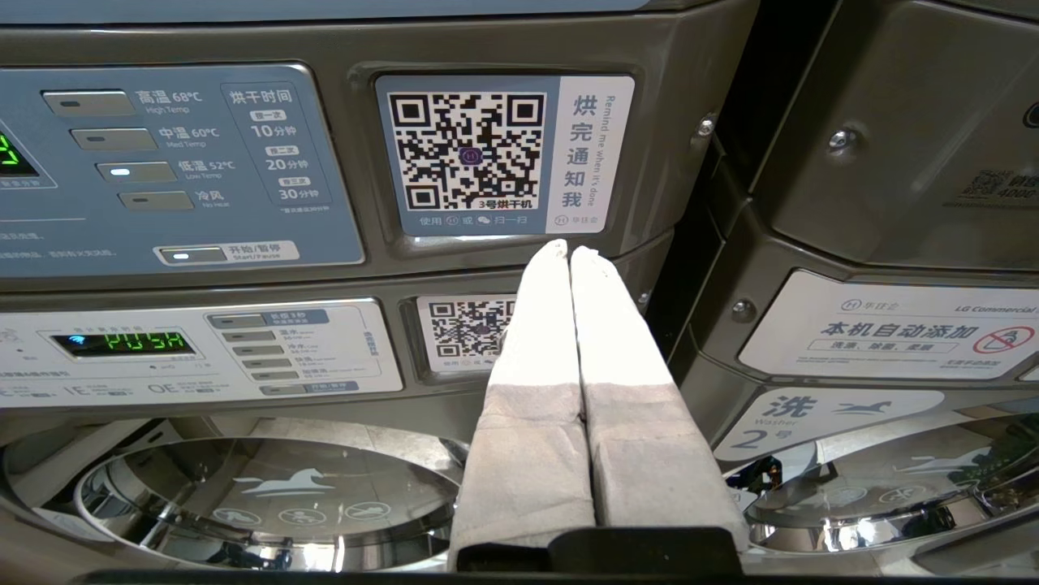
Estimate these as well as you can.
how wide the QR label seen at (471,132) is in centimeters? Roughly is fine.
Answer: 6 centimeters
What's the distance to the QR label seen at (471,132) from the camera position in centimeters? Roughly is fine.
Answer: 23 centimeters
